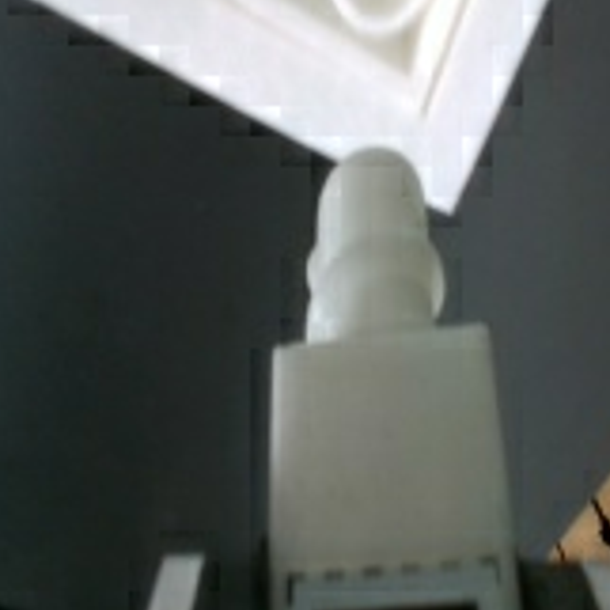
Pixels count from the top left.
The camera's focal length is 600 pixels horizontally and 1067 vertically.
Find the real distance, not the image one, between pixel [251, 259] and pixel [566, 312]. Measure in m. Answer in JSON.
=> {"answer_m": 0.142}
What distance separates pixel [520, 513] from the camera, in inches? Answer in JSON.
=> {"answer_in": 13.2}
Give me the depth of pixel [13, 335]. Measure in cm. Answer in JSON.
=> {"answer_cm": 29.6}
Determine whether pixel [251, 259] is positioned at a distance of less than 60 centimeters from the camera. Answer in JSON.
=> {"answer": true}
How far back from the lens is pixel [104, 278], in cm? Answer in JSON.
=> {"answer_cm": 27.5}
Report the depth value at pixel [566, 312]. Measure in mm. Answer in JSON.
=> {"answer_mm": 264}
